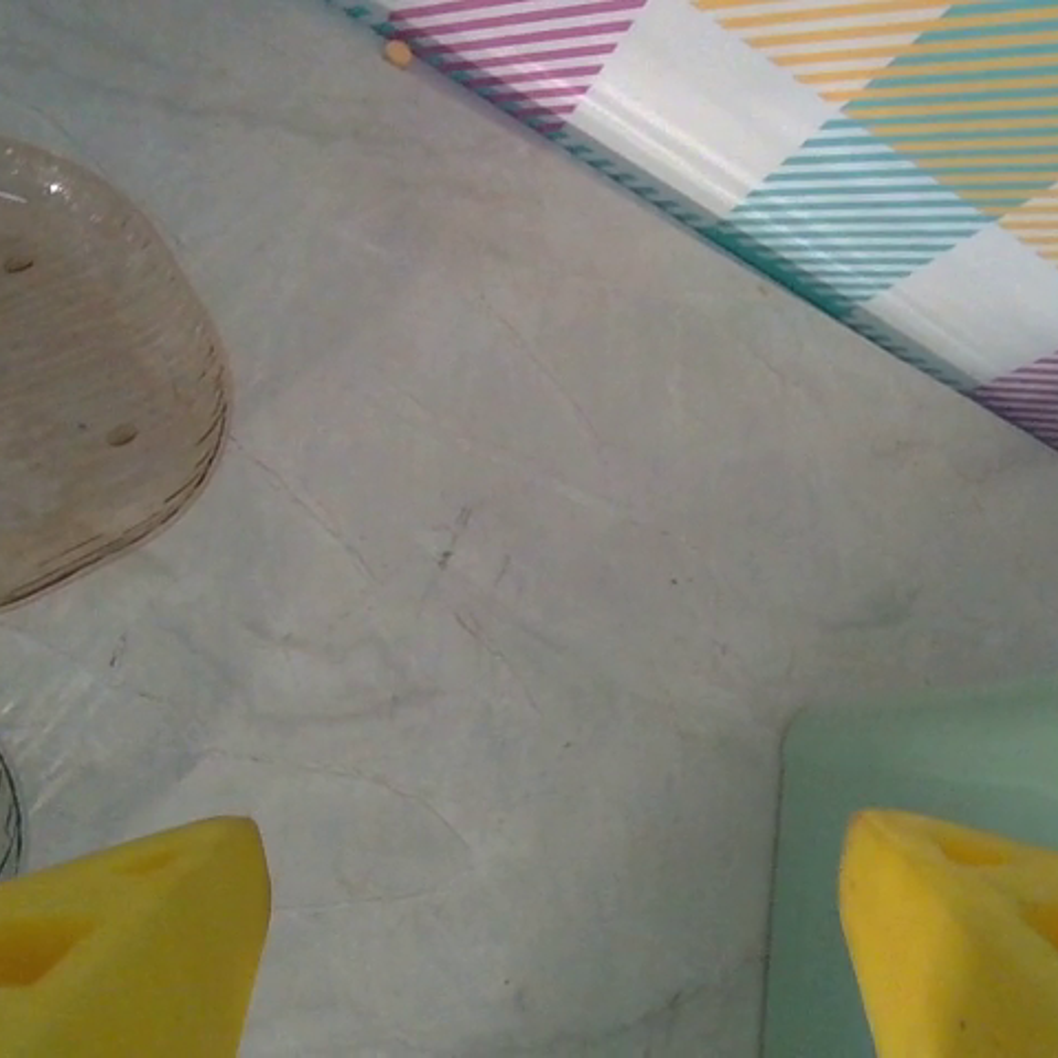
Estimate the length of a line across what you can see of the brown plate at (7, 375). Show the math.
Physical size ≈ 14.4 cm
Edges: (42, 150), (42, 589)
Apparent size = 589 − 150 = 439 px
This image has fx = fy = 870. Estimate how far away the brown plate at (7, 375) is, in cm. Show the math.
Distance from the camera = focal length × physical size / apparent size = 870 × 14.4 / 439 = 28.5 cm
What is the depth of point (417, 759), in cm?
30.5
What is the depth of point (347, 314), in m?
0.328
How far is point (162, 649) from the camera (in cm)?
27.9
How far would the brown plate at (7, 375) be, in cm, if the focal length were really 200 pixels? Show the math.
Distance from the camera = focal length × physical size / apparent size = 200 × 14.4 / 439 = 6.6 cm
